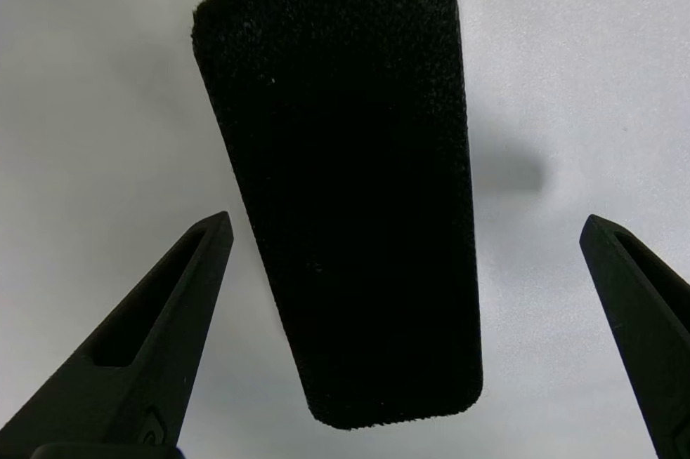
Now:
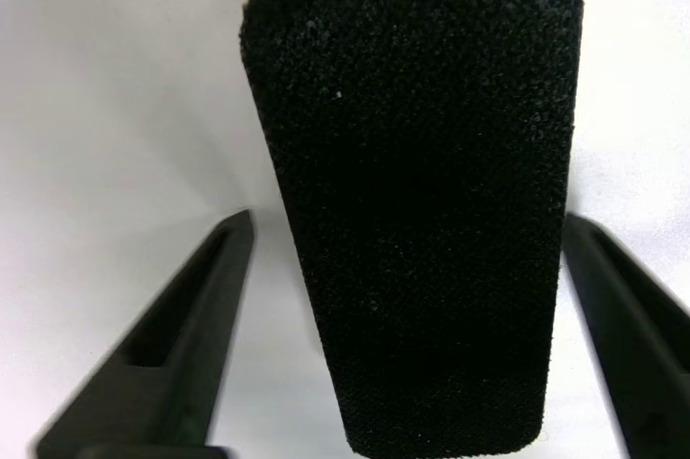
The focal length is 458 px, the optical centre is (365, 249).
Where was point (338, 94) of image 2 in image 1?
[272, 80]
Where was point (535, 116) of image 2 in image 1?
[432, 92]
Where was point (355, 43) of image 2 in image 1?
[283, 38]
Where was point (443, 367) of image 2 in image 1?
[386, 326]
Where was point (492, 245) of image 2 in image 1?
[413, 206]
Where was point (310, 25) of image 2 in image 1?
[246, 25]
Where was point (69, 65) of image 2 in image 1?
[57, 80]
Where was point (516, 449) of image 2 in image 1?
[463, 409]
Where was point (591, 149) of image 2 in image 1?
[505, 134]
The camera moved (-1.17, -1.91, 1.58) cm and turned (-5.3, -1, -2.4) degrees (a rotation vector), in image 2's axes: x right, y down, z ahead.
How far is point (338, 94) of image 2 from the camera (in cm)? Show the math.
In image 1: (272, 80)
Lens distortion: small
Corrected for the turn = (272, 80) rotated by (5.3, 1, 2.4) degrees = (285, 27)
Shift in y = 27 − 94 = -67 px
Pixels from centre = 27 − 249 = -222 px
Depth = (focal length × move down − pixels from centre × move ahead) ÷ shift = (458 × (-1.91) − (-222) × 1.58) ÷ (-67) = (-874.78 − (-350.76)) ÷ (-67) = -524.02 ÷ (-67) = 7.8 cm
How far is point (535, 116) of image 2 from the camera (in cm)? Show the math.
In image 1: (432, 92)
Lens distortion: small
Corrected for the turn = (432, 92) rotated by (5.3, 1, 2.4) degrees = (451, 46)
Shift in x = 451 − 535 = -84 px
Pixels from centre = 451 − 365 = 86 px
Depth = (focal length × move right − pixels from centre × move ahead) ÷ shift = (458 × (-1.17) − 86 × 1.58) ÷ (-84) = (-535.86 − 135.88) ÷ (-84) = -671.74 ÷ (-84) = 8.0 cm
